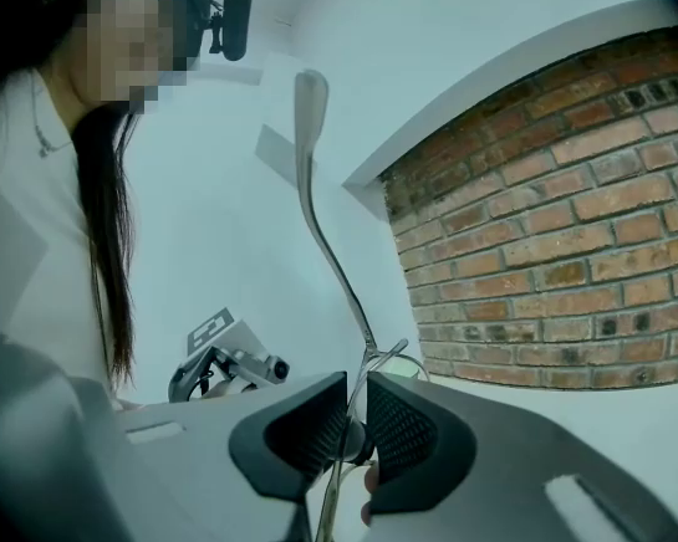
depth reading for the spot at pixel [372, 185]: 25 inches
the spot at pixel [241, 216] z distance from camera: 22 inches
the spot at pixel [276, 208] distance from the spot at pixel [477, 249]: 24 inches
